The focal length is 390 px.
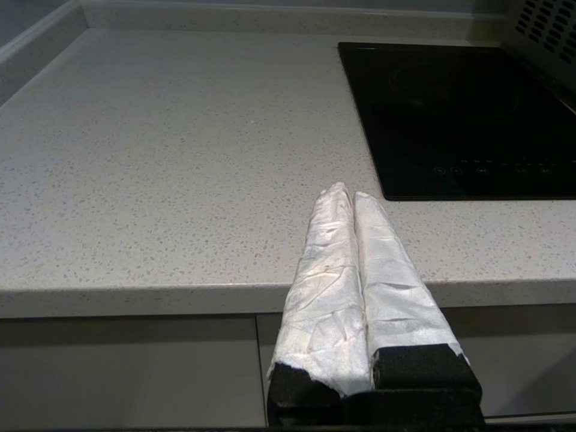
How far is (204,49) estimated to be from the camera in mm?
700

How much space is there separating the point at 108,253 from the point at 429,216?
303mm

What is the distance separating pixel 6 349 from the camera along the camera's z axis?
382 mm

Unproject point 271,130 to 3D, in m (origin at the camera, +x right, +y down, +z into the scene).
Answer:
(-0.020, -0.109, 0.502)

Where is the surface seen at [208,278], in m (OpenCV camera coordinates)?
(-0.065, 0.052, 0.329)

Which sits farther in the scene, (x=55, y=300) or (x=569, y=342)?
(x=569, y=342)

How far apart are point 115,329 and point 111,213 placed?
0.356 feet

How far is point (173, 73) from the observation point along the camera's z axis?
24.49 inches

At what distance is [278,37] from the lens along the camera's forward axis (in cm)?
75.1

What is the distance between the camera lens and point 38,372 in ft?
1.346

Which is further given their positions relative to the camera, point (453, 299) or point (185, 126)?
point (185, 126)

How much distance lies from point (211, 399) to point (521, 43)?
2.456 feet

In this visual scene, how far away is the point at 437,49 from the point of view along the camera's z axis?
0.711 meters

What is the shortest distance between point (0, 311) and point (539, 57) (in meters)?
0.793

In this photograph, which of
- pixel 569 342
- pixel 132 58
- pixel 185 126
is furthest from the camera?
pixel 132 58

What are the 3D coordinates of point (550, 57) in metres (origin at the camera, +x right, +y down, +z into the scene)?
(0.419, -0.253, 0.597)

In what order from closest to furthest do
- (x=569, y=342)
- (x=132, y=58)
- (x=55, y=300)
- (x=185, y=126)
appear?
(x=55, y=300) < (x=569, y=342) < (x=185, y=126) < (x=132, y=58)

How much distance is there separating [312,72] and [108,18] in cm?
42.1

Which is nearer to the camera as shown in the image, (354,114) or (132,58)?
(354,114)

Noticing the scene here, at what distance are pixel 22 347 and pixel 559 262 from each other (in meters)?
0.507

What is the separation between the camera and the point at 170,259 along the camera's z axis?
0.345 m

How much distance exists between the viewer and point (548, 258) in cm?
34.5

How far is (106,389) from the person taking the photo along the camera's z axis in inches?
17.20
